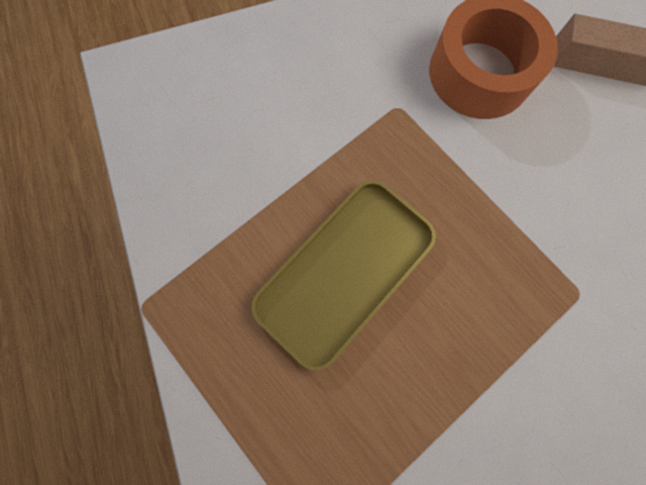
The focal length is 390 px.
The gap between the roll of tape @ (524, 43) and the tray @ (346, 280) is 12.0 cm.
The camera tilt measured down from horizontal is 77°.
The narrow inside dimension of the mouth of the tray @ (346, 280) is 8.6 cm.
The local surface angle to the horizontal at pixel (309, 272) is 0°.
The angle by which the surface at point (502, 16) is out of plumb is 0°.
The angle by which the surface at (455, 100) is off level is 90°.
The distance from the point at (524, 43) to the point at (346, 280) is 30.6 cm.
